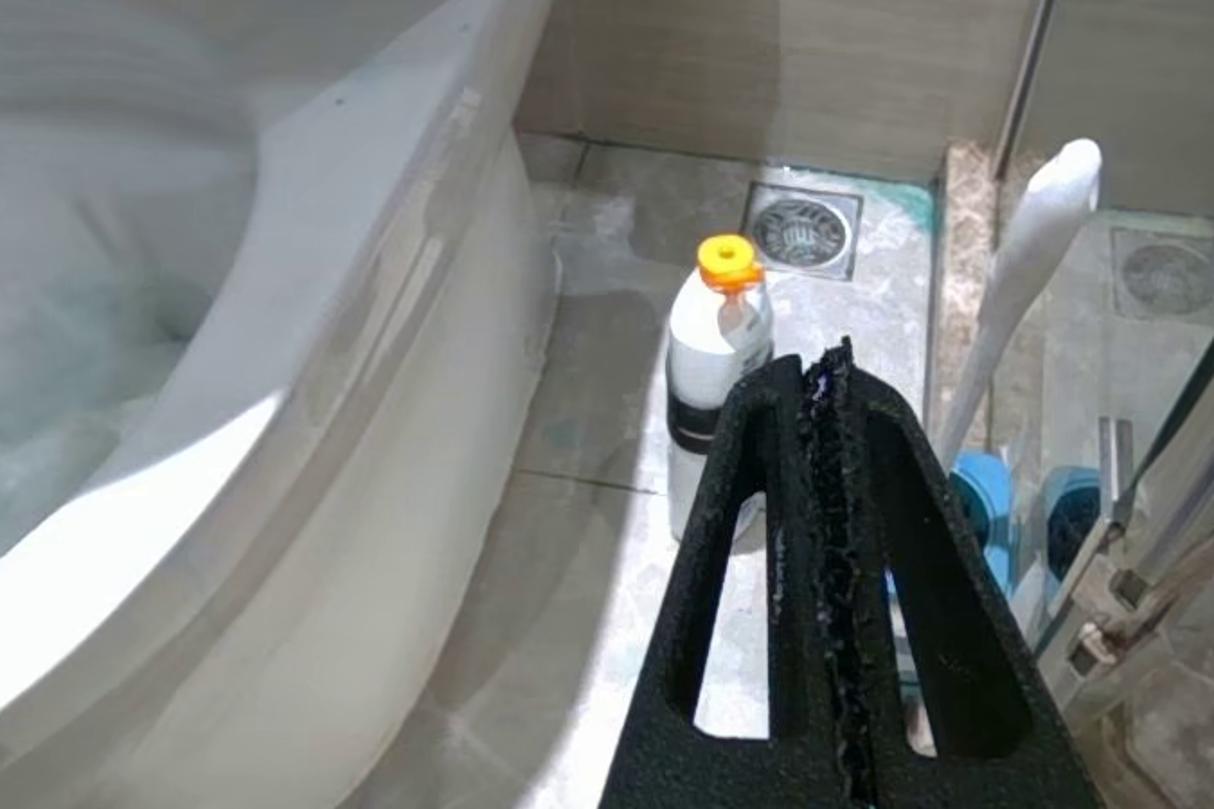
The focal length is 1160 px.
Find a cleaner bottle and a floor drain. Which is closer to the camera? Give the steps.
Cleaner bottle: pixel (722, 315), depth: about 63.6 cm
Floor drain: pixel (803, 225), depth: about 99.5 cm
Depths: 63.6 < 99.5
Closer to the camera: cleaner bottle
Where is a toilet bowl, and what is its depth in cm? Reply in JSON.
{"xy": [51, 275], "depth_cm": 61.9}
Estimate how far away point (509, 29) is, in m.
0.54
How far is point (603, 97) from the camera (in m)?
1.00
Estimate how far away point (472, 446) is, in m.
0.78
